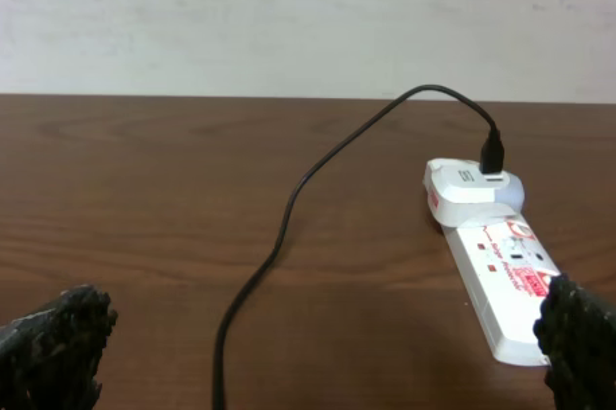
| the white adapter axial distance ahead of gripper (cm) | 16.6 |
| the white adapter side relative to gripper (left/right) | right |
